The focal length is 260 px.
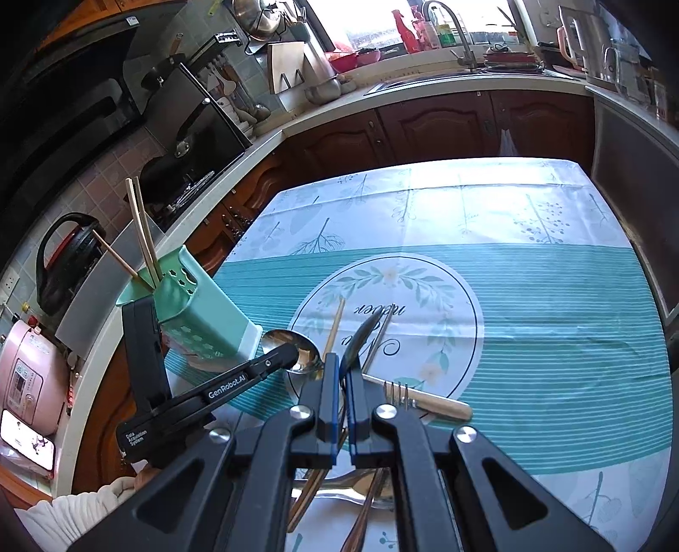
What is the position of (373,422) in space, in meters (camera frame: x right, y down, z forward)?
(0.011, 0.044, 0.079)

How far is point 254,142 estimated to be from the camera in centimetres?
90.8

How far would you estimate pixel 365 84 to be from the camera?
1.029m

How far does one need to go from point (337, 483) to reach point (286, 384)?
4.62 inches

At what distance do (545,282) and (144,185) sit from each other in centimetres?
102.4

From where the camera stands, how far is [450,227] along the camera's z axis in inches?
12.14

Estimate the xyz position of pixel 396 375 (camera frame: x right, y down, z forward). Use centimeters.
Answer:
(5.0, 7.4, 22.0)

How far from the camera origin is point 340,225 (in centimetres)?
40.7

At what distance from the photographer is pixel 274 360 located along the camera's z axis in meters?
0.221

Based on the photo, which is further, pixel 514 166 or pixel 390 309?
pixel 514 166

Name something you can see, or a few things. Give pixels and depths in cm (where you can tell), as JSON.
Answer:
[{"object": "wooden handle", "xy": [429, 401], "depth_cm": 18.6}, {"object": "small dark spoon", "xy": [361, 335]}]

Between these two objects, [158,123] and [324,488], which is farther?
[158,123]

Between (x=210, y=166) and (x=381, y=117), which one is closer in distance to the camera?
(x=381, y=117)

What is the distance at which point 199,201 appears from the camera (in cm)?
58.6

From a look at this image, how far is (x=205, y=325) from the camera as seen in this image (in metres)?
0.242

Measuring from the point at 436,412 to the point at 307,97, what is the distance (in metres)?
1.327

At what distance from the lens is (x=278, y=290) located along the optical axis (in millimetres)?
361

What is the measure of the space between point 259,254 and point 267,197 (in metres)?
0.441
